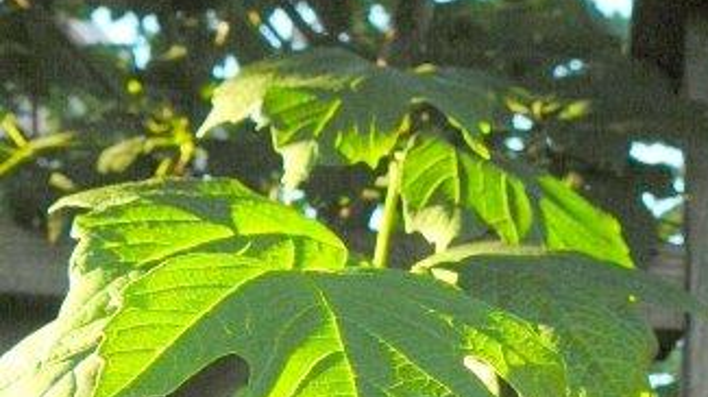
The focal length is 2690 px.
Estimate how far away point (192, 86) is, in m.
1.306
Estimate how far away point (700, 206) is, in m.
1.047
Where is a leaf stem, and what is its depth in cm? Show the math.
Pixel: (388, 212)
Opposite edges: (380, 267), (399, 153)
Span in pixels = √((399 − 380)² + (267 − 153)²) = 116 px
Actual span ≈ 3.8 cm
Distance from the camera = focal length × actual span / span in pixels = 2690 × 3.8 / 116 = 88.1 cm
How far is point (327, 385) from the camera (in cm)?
68.3
